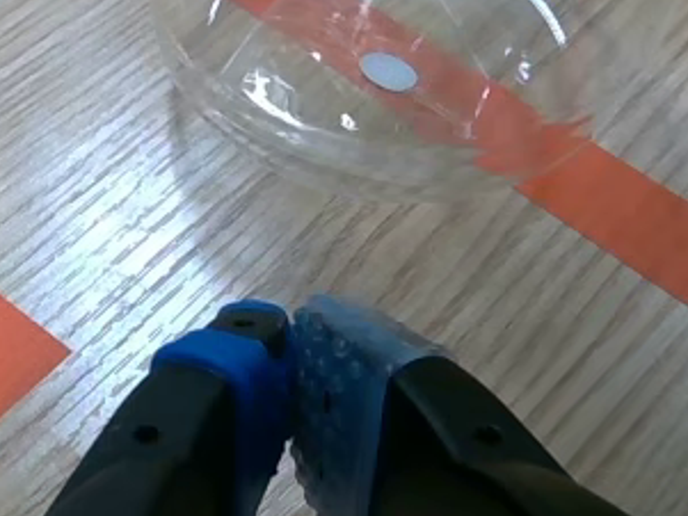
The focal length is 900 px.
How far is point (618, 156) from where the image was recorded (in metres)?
0.178

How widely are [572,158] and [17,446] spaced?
0.113m

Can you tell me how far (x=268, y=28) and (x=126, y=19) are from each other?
3.0 cm

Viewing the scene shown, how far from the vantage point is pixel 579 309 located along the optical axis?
159 millimetres

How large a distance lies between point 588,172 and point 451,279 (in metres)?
0.037

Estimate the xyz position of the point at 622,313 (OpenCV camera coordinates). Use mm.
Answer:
(46, 10, 159)

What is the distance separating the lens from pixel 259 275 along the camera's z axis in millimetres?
157

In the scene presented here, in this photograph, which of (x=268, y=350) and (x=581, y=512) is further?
(x=268, y=350)

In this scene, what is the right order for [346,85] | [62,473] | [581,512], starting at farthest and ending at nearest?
[346,85] → [62,473] → [581,512]

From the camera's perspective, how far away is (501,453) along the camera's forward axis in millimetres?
89

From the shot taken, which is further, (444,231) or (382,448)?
(444,231)

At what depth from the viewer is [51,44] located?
0.603 feet

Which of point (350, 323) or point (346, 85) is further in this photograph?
point (346, 85)

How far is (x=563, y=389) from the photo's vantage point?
0.150 metres

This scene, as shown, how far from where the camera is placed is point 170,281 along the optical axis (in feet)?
0.506

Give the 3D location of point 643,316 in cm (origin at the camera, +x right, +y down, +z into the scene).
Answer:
(5.0, 1.0, 15.9)

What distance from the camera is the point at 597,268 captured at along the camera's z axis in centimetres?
16.4

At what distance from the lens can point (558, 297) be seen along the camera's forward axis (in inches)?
6.28

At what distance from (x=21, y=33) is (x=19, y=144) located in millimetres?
31

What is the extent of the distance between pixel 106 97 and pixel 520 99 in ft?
0.268

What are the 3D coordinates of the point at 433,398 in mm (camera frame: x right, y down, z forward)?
(9, 15, 96)

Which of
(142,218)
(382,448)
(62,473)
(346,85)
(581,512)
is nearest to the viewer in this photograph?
(581,512)

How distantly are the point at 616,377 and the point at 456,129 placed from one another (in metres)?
0.056
